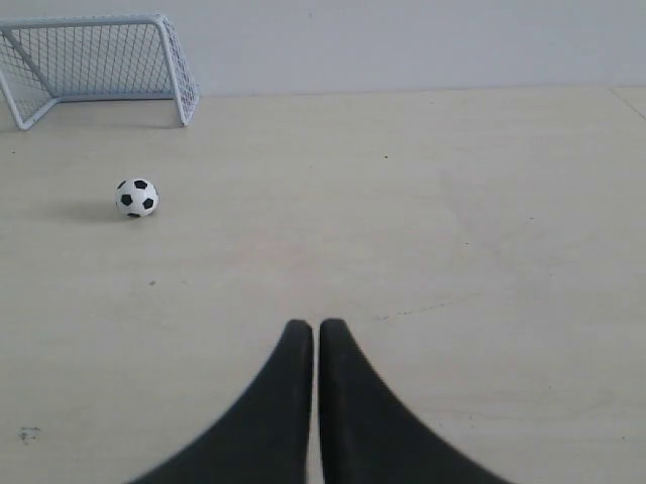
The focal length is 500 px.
Query: Looking at this frame, should the TCP go left to align with the soccer ball? Yes or no?
Result: Yes
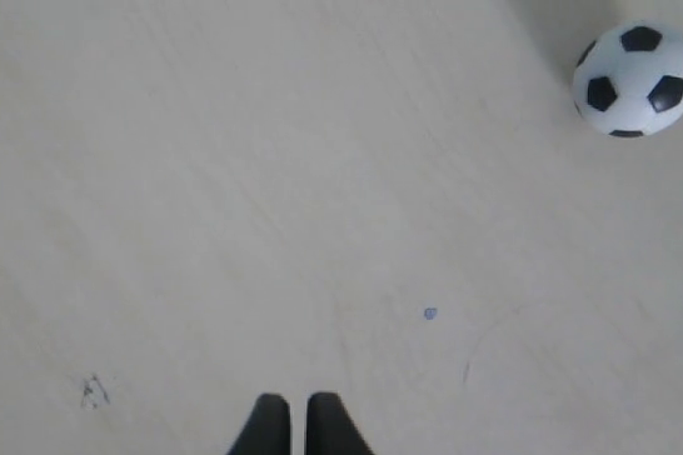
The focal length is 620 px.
Query: Looking at this frame, should the TCP go left to align with the soccer ball? Yes or no?
Result: No
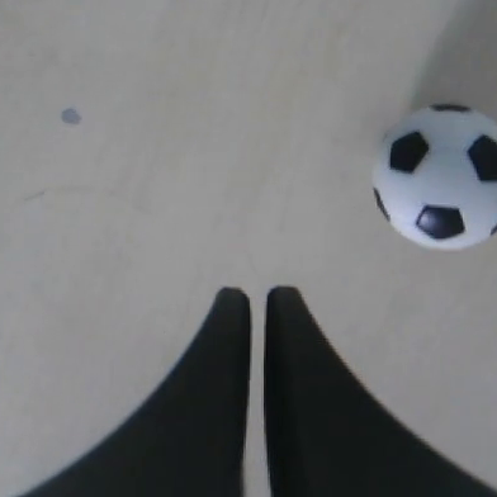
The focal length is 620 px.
Query: Looking at this frame, should the TCP go left to align with the soccer ball? Yes or no?
Result: No
